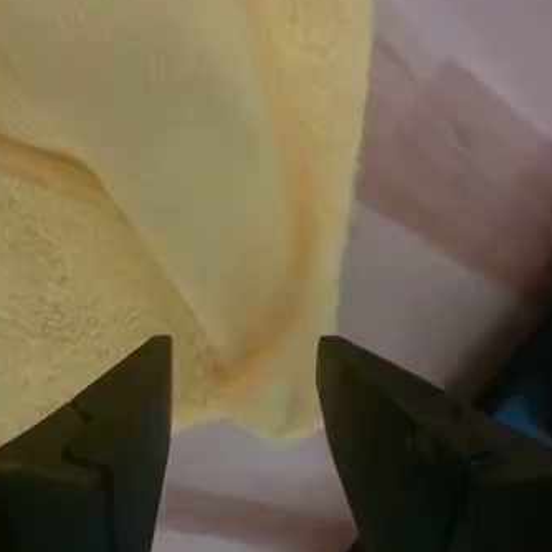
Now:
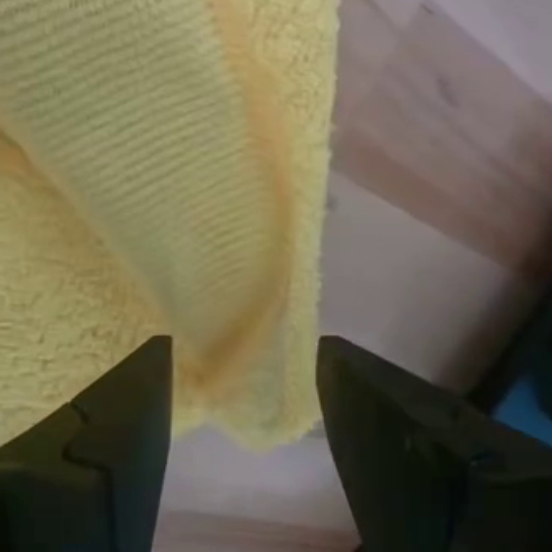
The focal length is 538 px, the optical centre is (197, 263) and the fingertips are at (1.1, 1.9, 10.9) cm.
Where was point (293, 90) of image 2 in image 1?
[325, 137]
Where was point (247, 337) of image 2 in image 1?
[270, 340]
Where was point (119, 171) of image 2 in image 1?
[173, 191]
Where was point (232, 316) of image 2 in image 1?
[258, 321]
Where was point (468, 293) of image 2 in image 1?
[473, 313]
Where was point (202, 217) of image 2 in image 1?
[238, 235]
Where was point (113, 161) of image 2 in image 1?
[168, 183]
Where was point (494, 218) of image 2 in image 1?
[501, 248]
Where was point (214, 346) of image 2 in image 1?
[241, 347]
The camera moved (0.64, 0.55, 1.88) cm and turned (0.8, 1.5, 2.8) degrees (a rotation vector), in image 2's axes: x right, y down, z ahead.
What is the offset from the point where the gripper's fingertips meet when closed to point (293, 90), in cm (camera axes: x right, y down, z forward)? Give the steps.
Same point in image 1: (325, 137)
Lens distortion: small
Corrected for the turn = (325, 137) rotated by (-0.8, -1.5, -2.8) degrees = (304, 140)
Disparity in y = 140 − 90 = 50 px
Pixels from centre = 140 − 263 = -123 px
Depth = (focal length × move down − pixels from centre × move ahead) ÷ disparity = (538 × 0.55 − (-123) × 1.88) ÷ 50 = (295.9 − (-231.24)) ÷ 50 = 527.14 ÷ 50 = 10.5 cm
Right of the camera = (x − centre x) × depth ÷ focal length = (293 − 197) × 10.5 ÷ 538 = 1.9 cm
Down from the camera = (y − centre y) × depth ÷ focal length = (90 − 263) × 10.5 ÷ 538 = -3.4 cm
From the fingertips = (right, down, depth) − fingertips = (1.9, -3.4, 10.5) − (1.1, 1.9, 10.9) = (0.8, -5.3, -0.4) cm
Between the fingers? no
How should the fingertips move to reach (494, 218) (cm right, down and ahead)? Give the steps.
Same point in image 1: (501, 248)
Lens distortion: small
Corrected for the turn = (501, 248) rotated by (-0.8, -1.5, -2.8) degrees = (482, 241)
Disparity in y = 241 − 218 = 23 px
Pixels from centre = 241 − 263 = -22 px
Depth = (focal length × move down − pixels from centre × move ahead) ÷ disparity = (538 × 0.55 − (-22) × 1.88) ÷ 23 = (295.9 − (-41.36)) ÷ 23 = 337.26 ÷ 23 = 14.7 cm
Right of the camera = (x − centre x) × depth ÷ focal length = (494 − 197) × 14.7 ÷ 538 = 8.1 cm
Down from the camera = (y − centre y) × depth ÷ focal length = (218 − 263) × 14.7 ÷ 538 = -1.2 cm
From the fingertips = (right, down, depth) − fingertips = (8.1, -1.2, 14.7) − (1.1, 1.9, 10.9) = (7.0, -3.1, 3.8) cm
Between the fingers? no
